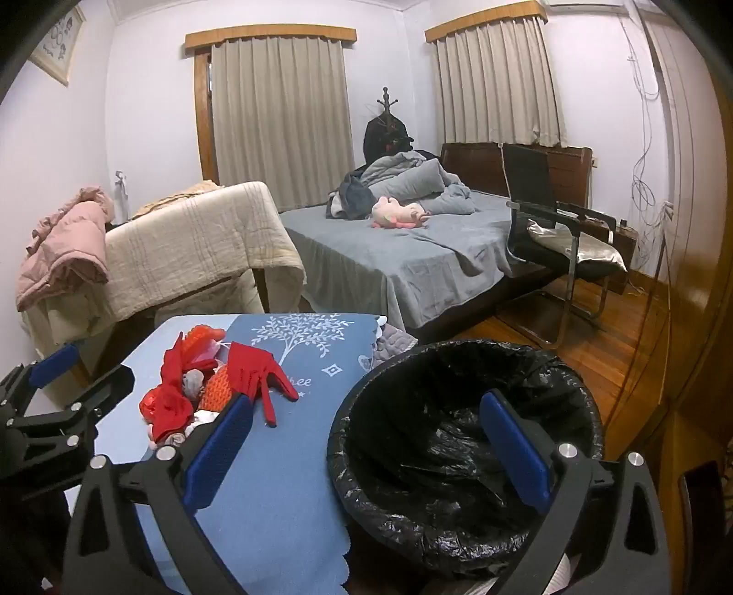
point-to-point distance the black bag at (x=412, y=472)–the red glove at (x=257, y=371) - 0.9 feet
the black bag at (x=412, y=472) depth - 1.2 feet
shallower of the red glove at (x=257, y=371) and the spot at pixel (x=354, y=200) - The red glove at (x=257, y=371)
